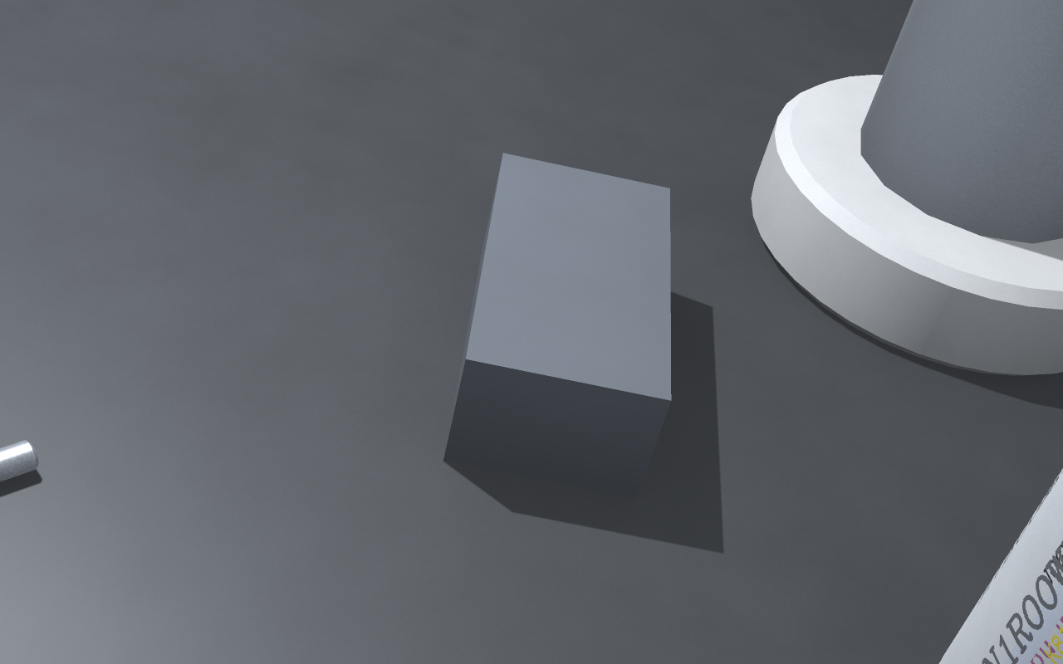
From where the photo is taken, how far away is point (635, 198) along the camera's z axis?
15.76 inches

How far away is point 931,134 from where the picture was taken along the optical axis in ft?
1.373

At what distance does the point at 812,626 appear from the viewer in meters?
0.333

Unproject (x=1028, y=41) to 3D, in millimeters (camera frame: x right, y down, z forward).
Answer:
(143, -84, 387)

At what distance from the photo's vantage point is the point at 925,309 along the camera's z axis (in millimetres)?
414

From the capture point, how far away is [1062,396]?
42.8cm

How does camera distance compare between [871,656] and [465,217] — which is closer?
[871,656]

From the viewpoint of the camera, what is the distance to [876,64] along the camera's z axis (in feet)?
1.934

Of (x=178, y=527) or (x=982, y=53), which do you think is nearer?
(x=178, y=527)

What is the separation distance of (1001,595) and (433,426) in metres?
0.151

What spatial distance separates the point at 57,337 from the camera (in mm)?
359

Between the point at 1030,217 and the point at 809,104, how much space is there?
8.9cm

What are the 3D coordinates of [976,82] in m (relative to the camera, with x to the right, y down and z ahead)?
(0.133, -0.075, 0.401)

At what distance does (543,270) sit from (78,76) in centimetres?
19.6

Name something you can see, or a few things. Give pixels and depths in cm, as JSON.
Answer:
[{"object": "block", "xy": [567, 330], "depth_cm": 34.6}]

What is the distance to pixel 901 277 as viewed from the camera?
16.22 inches

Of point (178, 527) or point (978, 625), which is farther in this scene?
point (178, 527)

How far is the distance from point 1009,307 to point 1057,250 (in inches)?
1.40
